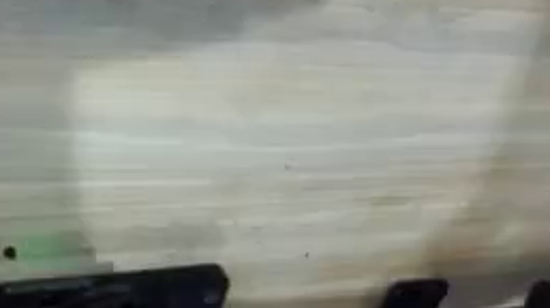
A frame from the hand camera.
### how far away is point (516, 189) from the camera in this shot
In inches, please.
It's about 19.6 inches away.

### What is the depth value of point (97, 82)? In inches, please.
12.5 inches, roughly.

### What depth would a depth sensor at the camera report for point (319, 217)? In inches, please.
Estimated at 16.9 inches.

### how far is it point (97, 82) to point (349, 281)
In inches, please.
approx 8.9 inches

### Kindly provide the distance between point (354, 45) and point (7, 90). In inches, please.
Straight line: 6.2 inches.

### Say whether point (349, 281) sits closer to the lens than point (260, 11) does. Yes or no?
No

### What is the true 3D distance from point (260, 11) to point (516, 189)? In inches, please.
My estimate is 9.3 inches.

### What's the range from the camera to point (7, 90)? In inches, please.
11.8 inches or so.

